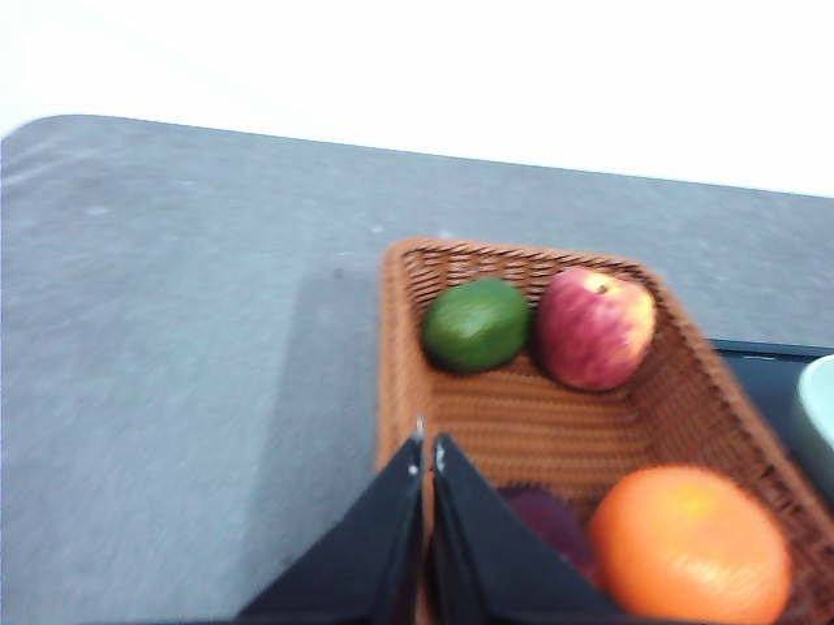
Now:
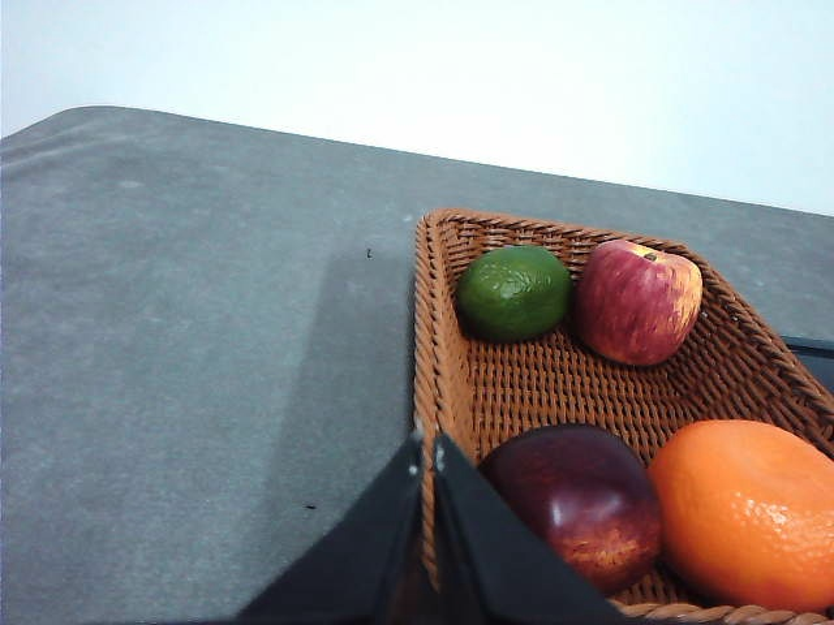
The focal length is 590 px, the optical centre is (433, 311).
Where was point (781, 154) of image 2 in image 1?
[748, 136]
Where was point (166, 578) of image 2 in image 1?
out of view
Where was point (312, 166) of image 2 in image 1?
[280, 172]
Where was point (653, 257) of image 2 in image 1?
[606, 289]
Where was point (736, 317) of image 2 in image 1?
[685, 344]
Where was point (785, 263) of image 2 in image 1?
[747, 254]
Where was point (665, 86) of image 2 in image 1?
[631, 74]
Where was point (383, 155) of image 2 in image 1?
[353, 154]
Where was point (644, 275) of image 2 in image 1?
[596, 311]
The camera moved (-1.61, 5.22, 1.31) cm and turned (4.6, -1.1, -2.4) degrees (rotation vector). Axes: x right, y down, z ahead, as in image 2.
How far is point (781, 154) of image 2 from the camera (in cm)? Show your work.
In image 1: (748, 136)
Lens distortion: small
With the camera's turn undone = (748, 136) rotated by (-4.6, 1.1, 2.4) degrees = (762, 198)
Shift in y = 198 - 154 = 44 px
Pixels from centre = 198 - 311 = -113 px
Depth = (focal length * move down - pixels from centre * move ahead) / shift = (590 * 5.22 - (-113) * 1.31) / 44 = (3079.8 - (-148.03)) / 44 = 3227.83 / 44 = 73.4 cm
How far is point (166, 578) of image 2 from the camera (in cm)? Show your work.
In image 1: out of view, so can't triangulate
Depth by eye: about 21.9 cm
